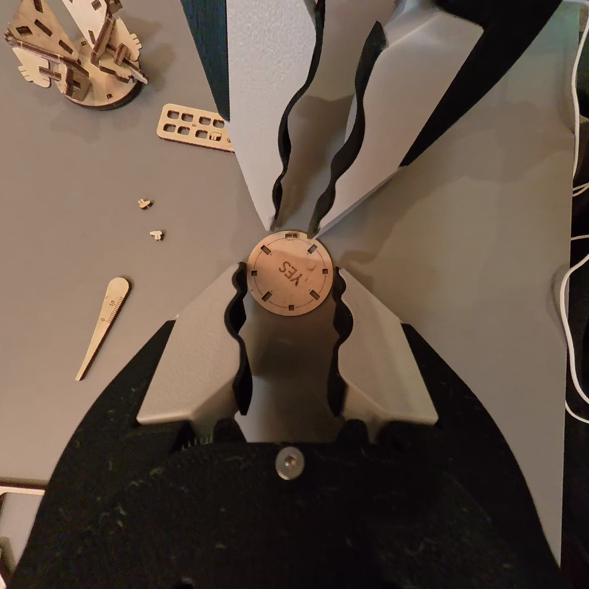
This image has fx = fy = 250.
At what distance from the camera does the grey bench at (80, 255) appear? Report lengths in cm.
Roughly 14.8 centimeters from the viewpoint.
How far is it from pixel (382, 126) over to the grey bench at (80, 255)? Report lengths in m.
That's roughly 0.174 meters.
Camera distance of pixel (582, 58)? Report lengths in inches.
Its depth is about 9.7 inches.
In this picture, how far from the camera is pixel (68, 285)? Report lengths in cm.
That's 14.5 centimeters.
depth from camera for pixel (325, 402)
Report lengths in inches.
Looks like 5.6 inches.
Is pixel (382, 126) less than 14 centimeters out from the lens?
Yes.
